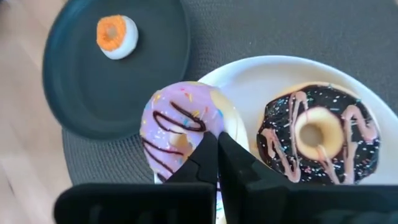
- Tell me the distance between the camera and the chocolate donut seen at (320, 140). (Unit: inches) Round it. Tell me briefly.
- Around 6 inches.
- How far would I have to move to get from the point at (38, 140) to the chocolate donut seen at (320, 140) in a straight line? (Unit: inches) Round it. Tell me briefly.
- 14 inches
- Tell me how far into the scene the point at (277, 56) sits, measured from the camera. (Unit: inches) Round it. Tell me briefly.
- The depth is 6 inches.
- Which one's nearer, the point at (220, 62) or the point at (193, 85)? Tell me briefly.
- Going with the point at (193, 85).
